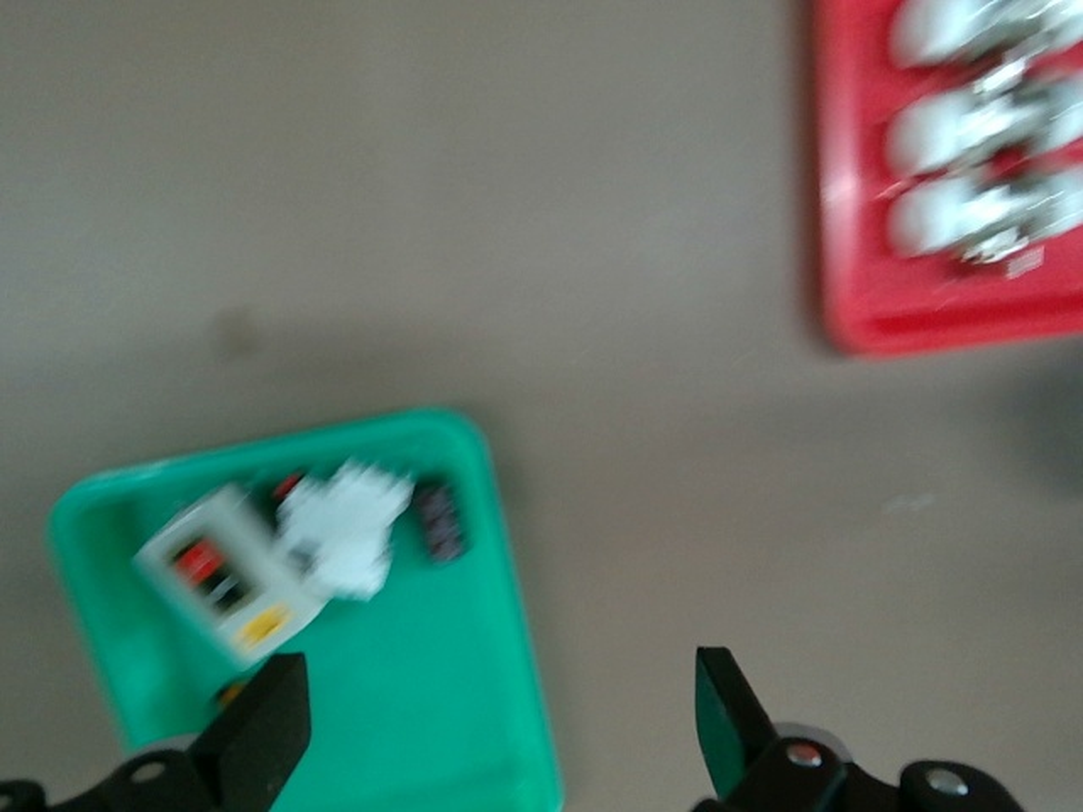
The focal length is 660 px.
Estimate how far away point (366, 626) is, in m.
0.450
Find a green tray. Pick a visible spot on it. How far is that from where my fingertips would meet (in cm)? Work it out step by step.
Where the fingertips would meet: pixel (505, 661), depth: about 16.4 cm
Green tray: pixel (430, 719), depth: about 47.2 cm
Ahead = object depth - fingertip depth = 47.2 - 16.4 = 30.8 cm
Right of the fingertips: about -7.4 cm
Down from the fingertips: about 15.9 cm
Distance = sqrt(ahead^2 + right^2 + down^2) = sqrt(30.8^2 + (-7.4)^2 + 15.9^2) = 35.4 cm
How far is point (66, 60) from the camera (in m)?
0.360
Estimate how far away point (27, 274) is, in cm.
38.1
